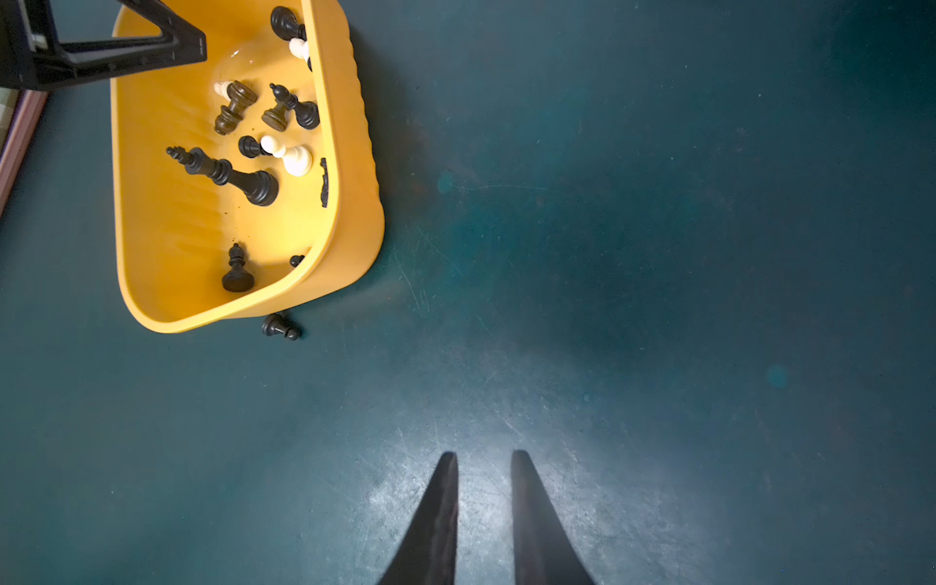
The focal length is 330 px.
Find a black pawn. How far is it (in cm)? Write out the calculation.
Position in the image: (274, 325)
Opposite edges: (262, 322), (298, 329)
Size in pixels = sqrt((298 - 262)^2 + (329 - 322)^2) = 37 px
Actual size ≈ 2.5 cm
Depth = focal length * actual size / size in pixels = 330 * 2.5 / 37 = 22.3 cm
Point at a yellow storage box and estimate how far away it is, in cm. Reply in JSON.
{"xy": [183, 218], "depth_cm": 24.3}
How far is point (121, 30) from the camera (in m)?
0.233
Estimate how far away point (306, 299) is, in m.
0.220
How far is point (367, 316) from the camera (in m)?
0.233
